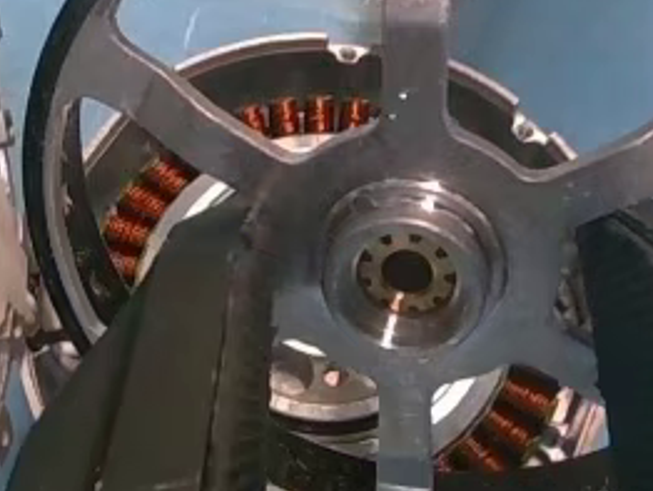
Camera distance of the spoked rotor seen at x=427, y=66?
8.7 cm.

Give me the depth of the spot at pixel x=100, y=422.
6.8 cm.

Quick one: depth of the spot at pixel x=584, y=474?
11.1 cm.

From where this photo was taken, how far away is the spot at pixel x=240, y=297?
7.8 cm.

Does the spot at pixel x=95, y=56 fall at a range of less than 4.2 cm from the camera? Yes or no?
No.

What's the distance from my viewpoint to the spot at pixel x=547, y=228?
9.2 cm.

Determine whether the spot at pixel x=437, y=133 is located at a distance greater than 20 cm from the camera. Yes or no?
No.

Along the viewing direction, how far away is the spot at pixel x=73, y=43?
9.3 cm.

